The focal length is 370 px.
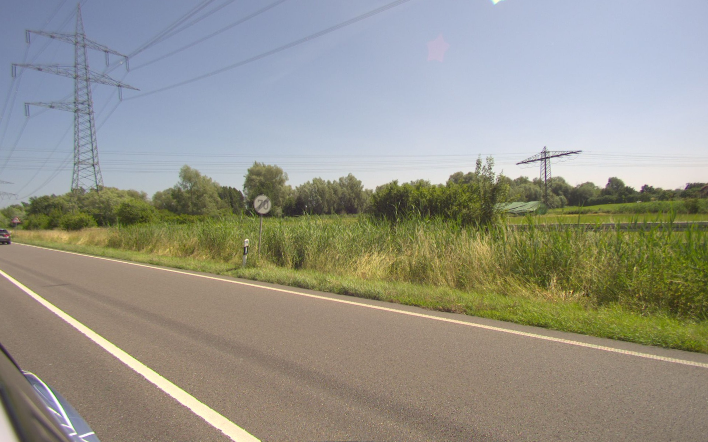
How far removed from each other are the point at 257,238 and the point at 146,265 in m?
4.35

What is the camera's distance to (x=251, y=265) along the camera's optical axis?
36.9 feet

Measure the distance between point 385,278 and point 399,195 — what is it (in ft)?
31.5

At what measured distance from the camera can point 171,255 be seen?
17418mm

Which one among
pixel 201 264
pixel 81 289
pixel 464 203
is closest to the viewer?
pixel 81 289

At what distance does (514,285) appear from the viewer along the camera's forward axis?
774 centimetres

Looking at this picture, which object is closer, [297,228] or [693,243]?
[693,243]

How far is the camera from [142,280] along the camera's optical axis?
33.3ft

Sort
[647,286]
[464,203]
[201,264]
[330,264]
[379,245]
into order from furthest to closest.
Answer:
[464,203] > [201,264] > [379,245] > [330,264] > [647,286]

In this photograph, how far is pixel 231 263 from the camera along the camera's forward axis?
462 inches

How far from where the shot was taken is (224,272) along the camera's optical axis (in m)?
11.3

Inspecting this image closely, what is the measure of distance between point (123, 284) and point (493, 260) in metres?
9.17

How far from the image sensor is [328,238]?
11729mm

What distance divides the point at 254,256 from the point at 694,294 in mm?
12194

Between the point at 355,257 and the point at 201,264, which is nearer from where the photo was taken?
the point at 355,257

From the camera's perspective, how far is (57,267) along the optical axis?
45.7ft

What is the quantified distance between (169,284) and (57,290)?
7.96ft

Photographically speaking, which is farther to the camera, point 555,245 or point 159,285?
point 159,285

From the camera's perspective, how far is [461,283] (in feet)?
27.1

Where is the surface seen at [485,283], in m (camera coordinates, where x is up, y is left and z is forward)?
(-1.32, -2.93, 7.89)

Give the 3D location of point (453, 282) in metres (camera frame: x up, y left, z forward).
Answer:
(-1.36, -2.35, 8.23)

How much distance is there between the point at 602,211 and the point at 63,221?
363ft

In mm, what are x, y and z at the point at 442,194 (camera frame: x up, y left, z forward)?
(1173, -4462, 17435)
